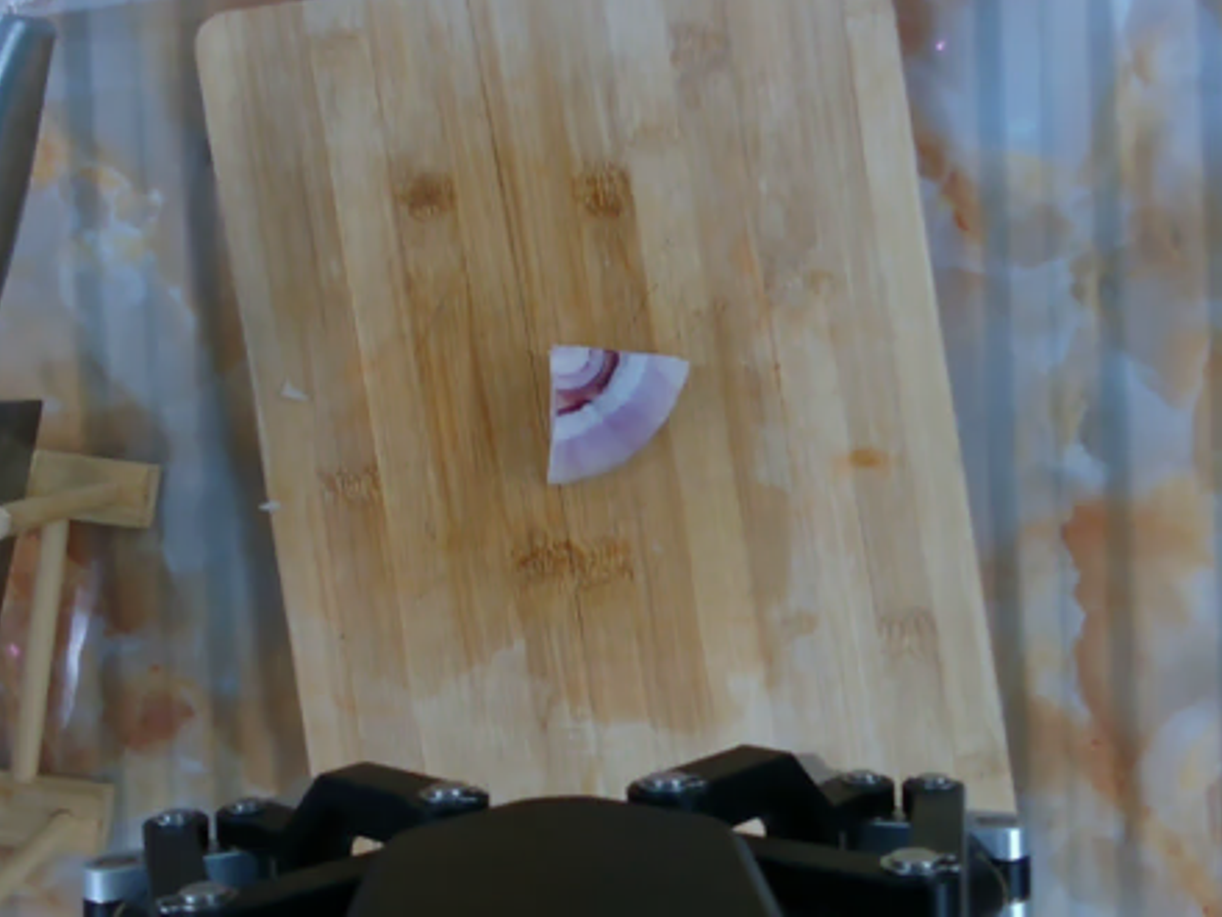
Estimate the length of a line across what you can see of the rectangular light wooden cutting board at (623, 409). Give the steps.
Real size ≈ 23.5 cm
Opposite edges: (267, 464), (942, 360)
Apparent size = √((942 - 267)² + (464 - 360)²) = 683 px
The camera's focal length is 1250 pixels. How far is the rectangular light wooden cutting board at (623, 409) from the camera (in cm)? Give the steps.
Depth = focal length × real size / apparent size = 1250 × 23.5 / 683 = 43.0 cm
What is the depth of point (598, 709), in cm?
43.2
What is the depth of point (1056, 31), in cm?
44.8
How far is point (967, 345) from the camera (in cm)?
45.0
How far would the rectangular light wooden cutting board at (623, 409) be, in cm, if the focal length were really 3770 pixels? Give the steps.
Depth = focal length × real size / apparent size = 3770 × 23.5 / 683 = 129.7 cm
